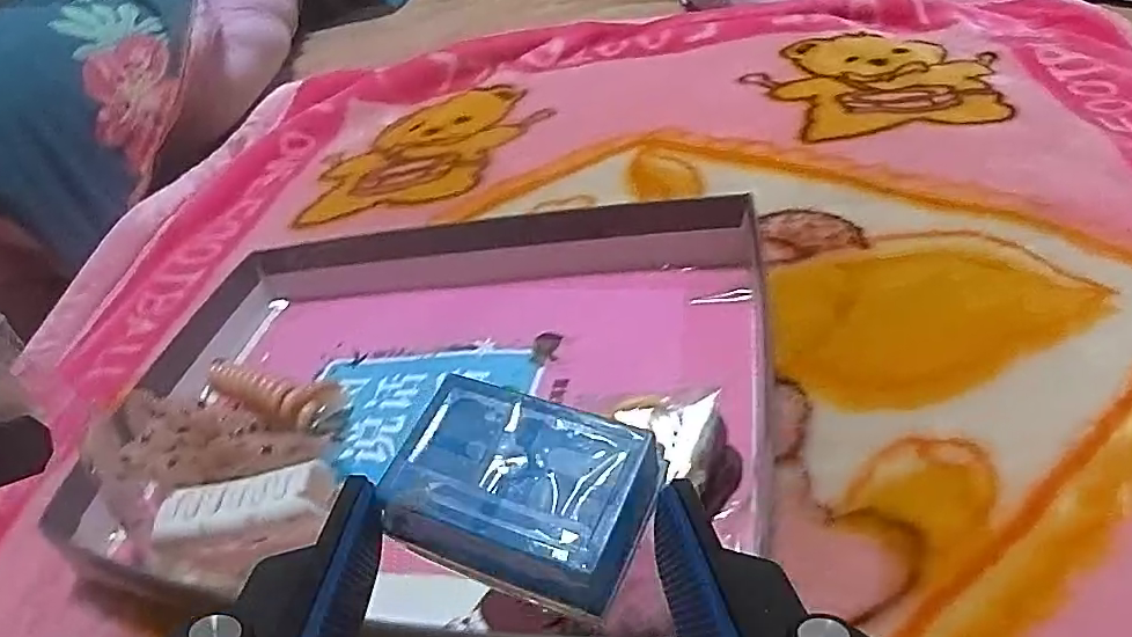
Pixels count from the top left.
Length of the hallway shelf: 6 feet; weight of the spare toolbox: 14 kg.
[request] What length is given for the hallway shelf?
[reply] The hallway shelf is 6 feet long.
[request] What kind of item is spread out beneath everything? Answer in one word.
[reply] Blanket
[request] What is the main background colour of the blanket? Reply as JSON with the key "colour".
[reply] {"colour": "pink"}
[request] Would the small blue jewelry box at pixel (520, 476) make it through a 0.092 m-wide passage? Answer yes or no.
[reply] yes
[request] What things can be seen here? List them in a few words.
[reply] Gripper jaws, small clear-topped case, open box, coiled item, fluffy item, patterned blanket
